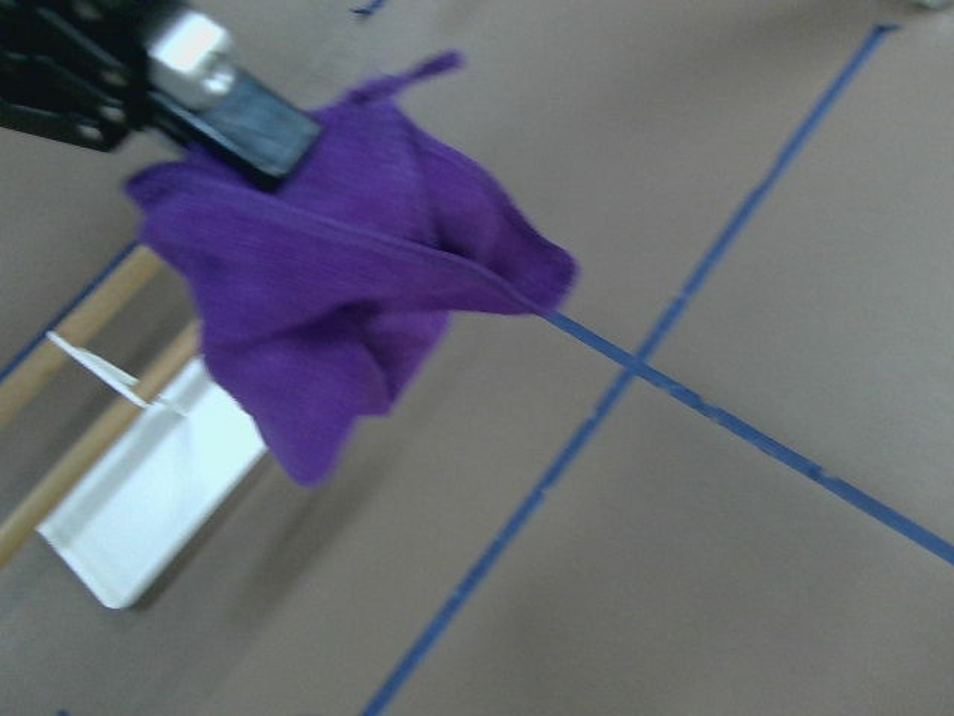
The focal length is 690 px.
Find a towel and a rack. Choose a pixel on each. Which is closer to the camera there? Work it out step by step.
Towel: at (345, 285), depth: about 22.4 cm
Rack: at (143, 492), depth: about 48.5 cm
Depths: 22.4 < 48.5
Answer: towel
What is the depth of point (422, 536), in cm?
43.9
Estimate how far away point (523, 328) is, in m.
0.48
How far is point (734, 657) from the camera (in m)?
0.38
